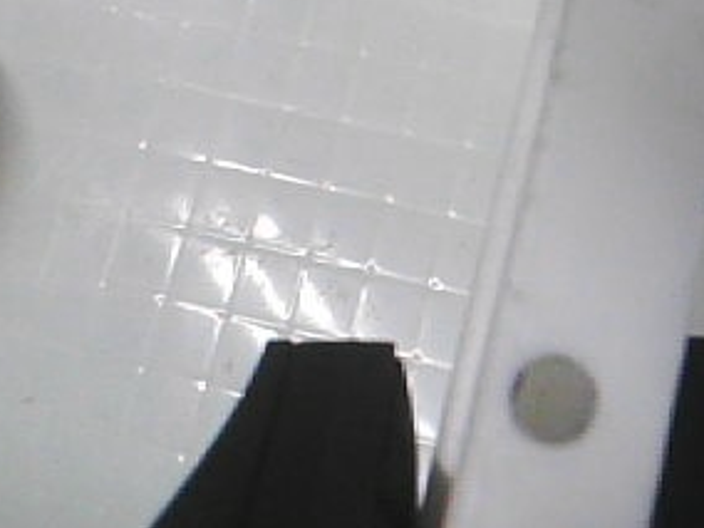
depth at pixel x=665, y=45 (inches):
3.2
real distance pixel x=440, y=259 to pixel x=249, y=298 (inches):
2.1
viewer distance to pixel x=97, y=231 (inches):
13.8
distance from camera to pixel x=273, y=521 (inches):
3.4
